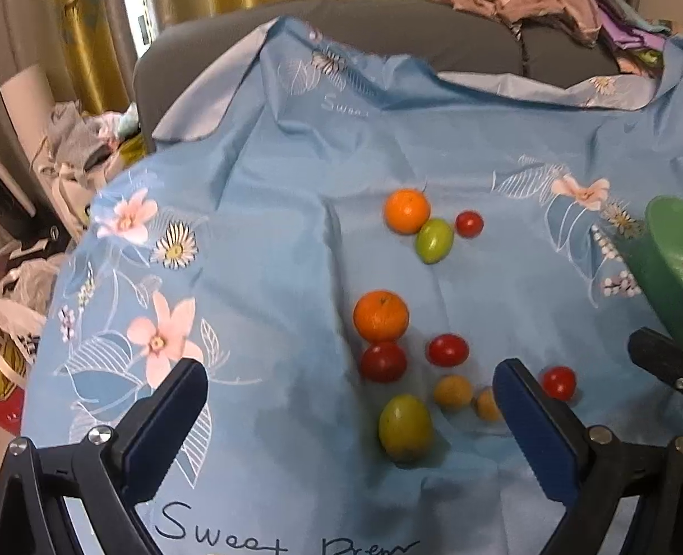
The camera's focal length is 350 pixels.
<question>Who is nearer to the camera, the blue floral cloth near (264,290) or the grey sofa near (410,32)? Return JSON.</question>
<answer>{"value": "blue floral cloth"}</answer>
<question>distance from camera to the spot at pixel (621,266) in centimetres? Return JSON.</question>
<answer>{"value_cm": 24.7}</answer>
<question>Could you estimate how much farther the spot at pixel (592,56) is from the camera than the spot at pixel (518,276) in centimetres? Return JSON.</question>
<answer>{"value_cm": 18.3}</answer>
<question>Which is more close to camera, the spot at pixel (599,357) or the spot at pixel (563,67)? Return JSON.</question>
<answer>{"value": "spot at pixel (599,357)"}</answer>
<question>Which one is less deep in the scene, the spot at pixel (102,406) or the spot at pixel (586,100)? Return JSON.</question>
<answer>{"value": "spot at pixel (102,406)"}</answer>
